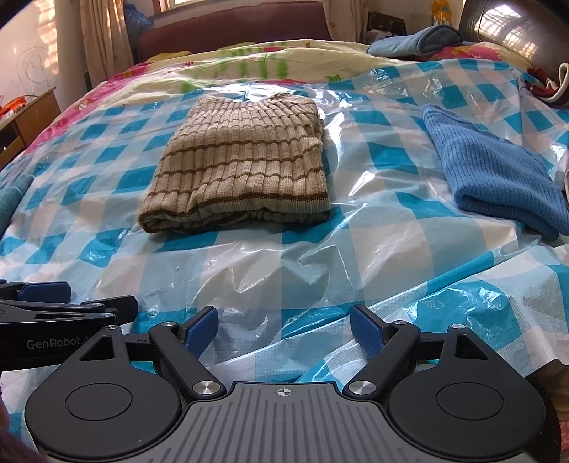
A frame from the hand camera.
1. For the floral quilt at 249,61 and pixel 257,370, whose distance to the camera is larger? Return JSON.
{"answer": "floral quilt at 249,61"}
2. depth of pixel 407,104
[inches] Return JSON.
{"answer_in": 15.8}
3. Depth of pixel 143,270 minus depth of pixel 136,329? [inches] Return JSON.
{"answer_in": 1.3}
4. As seen in the photo, which lies farther from the camera: pixel 420,100 or pixel 448,134? Return JSON.
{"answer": "pixel 420,100"}
5. depth from camera for pixel 236,238
[inches] Return JSON.
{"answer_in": 8.3}
6. Taking depth into account, what's the distance between the floral quilt at 249,61 and pixel 448,134? [inches] Return JSON.
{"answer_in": 21.4}
7. Length of the straight line joining pixel 420,100 and pixel 257,370? [inches] Return JSON.
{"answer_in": 21.3}
